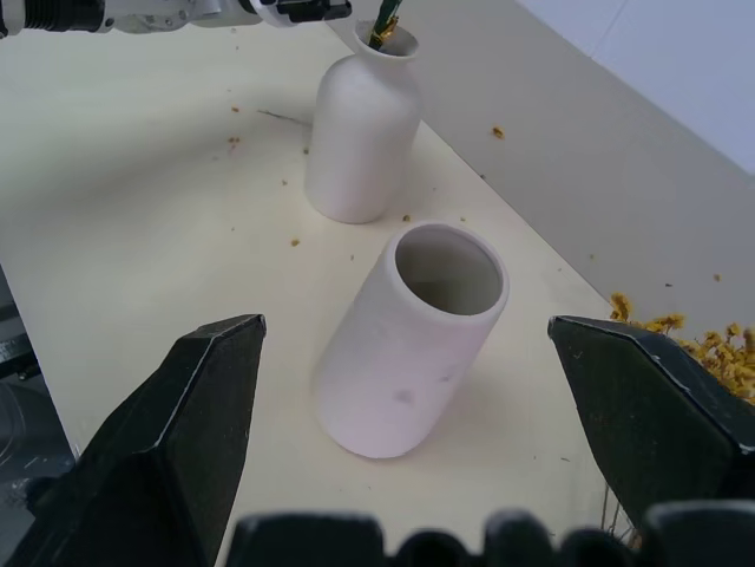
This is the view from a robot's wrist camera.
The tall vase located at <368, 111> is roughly 0.07 meters across.
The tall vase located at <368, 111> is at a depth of 0.31 meters.
